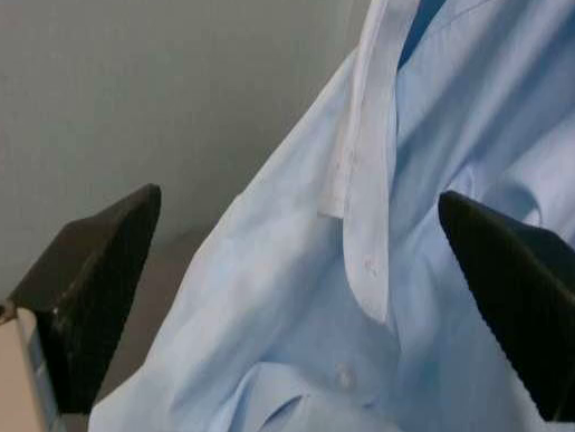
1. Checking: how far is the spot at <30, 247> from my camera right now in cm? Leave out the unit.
39.5
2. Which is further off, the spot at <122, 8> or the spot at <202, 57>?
spot at <202, 57>
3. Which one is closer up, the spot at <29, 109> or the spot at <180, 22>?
spot at <29, 109>
